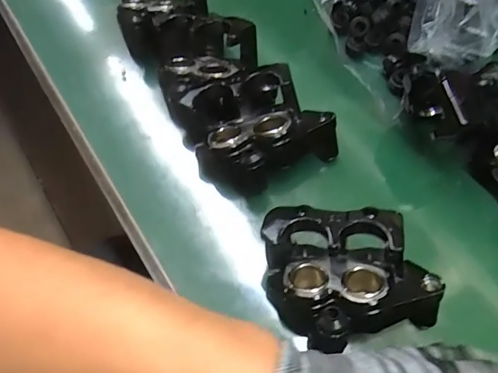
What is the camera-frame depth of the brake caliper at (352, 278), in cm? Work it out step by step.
Opposite edges: (262, 285), (445, 287)
True size across the view ≈ 11.0 cm
Size in the image = √((445 - 262)² + (287 - 285)²) = 183 px
Focal length ≈ 450 px
Depth = focal length · true size / size in the image = 450 · 11.0 / 183 = 27.0 cm
